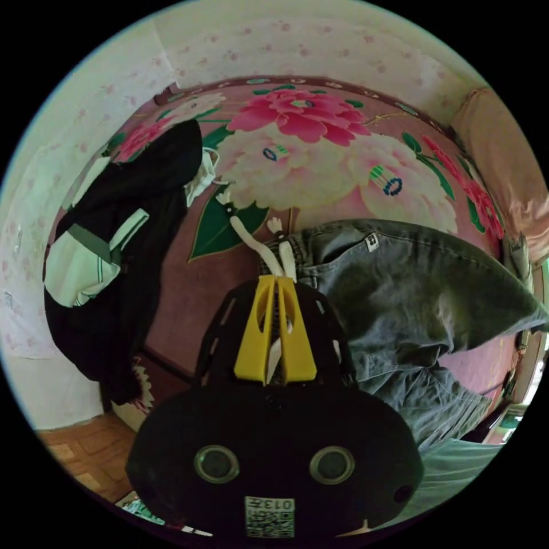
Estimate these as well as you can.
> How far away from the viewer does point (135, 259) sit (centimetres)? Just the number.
35.4
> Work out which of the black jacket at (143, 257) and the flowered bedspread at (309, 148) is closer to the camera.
black jacket
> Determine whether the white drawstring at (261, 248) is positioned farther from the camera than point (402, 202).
No
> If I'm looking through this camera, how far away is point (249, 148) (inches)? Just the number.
18.3
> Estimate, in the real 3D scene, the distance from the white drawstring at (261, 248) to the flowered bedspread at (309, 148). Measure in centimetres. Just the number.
44.8
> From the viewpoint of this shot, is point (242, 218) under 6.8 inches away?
No
